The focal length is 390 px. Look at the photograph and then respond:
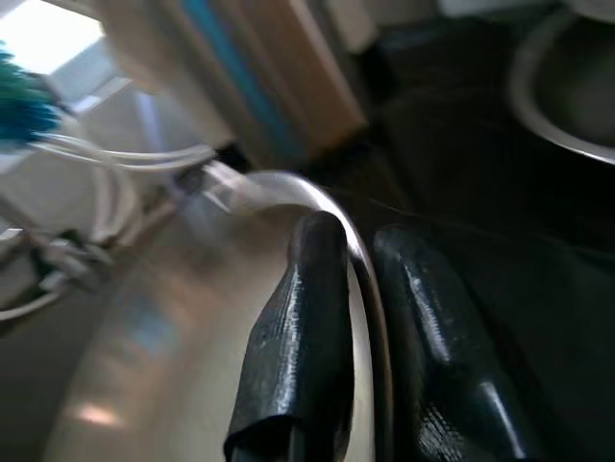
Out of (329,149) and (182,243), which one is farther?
(329,149)

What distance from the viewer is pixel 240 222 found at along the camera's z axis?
182 mm

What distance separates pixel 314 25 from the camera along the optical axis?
0.255 metres

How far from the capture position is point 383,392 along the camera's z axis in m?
0.068

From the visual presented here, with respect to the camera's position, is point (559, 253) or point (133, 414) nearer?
point (559, 253)

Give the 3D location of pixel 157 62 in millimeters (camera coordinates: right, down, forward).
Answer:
(-127, -140, 325)

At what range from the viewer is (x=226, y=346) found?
174 millimetres

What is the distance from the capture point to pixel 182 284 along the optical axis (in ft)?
0.664

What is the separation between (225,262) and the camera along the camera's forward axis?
188mm

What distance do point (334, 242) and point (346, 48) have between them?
0.230m

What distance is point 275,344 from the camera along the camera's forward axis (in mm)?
61

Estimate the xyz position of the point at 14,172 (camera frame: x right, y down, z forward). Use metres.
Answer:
(-0.331, -0.061, 0.433)

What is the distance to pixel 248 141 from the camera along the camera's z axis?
11.47 inches

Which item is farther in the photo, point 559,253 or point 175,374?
point 175,374

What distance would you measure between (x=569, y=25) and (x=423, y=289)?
0.189m

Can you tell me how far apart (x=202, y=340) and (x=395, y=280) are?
136 mm

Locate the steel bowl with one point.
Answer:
(174,319)

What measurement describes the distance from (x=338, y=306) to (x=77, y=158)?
40.0cm
